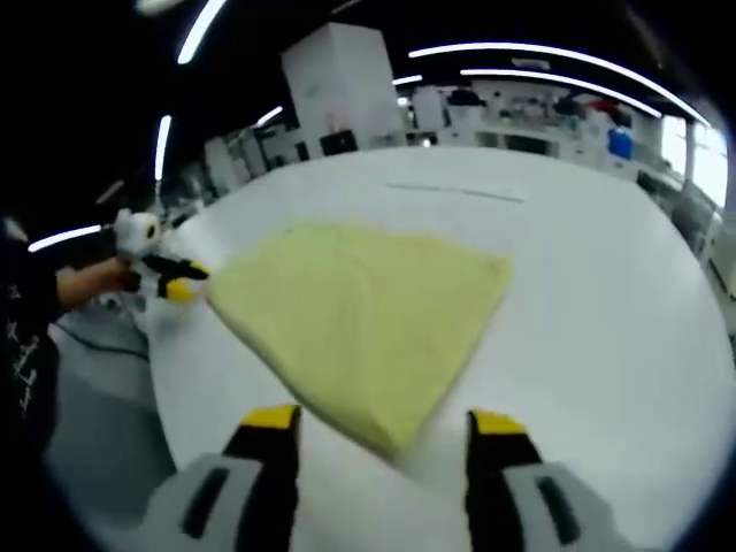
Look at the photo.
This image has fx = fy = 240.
- the surface at [326, 236] depth (from camera): 34.7 cm
- real distance the strip at [485, 194] to the garment at [358, 311]: 33.5 cm
- the strip at [485, 194] distance from viewpoint: 38.0 cm
